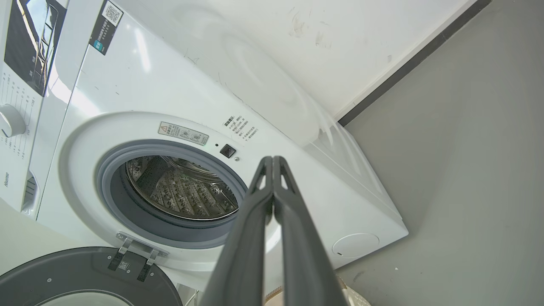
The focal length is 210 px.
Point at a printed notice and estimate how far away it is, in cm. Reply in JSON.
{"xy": [180, 132], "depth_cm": 36.1}
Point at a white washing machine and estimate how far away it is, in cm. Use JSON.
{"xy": [150, 109], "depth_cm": 31.8}
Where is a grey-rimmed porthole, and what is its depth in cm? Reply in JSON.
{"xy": [172, 191], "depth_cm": 79.0}
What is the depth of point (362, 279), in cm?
53.8
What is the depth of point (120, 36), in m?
0.264
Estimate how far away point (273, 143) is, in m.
0.347
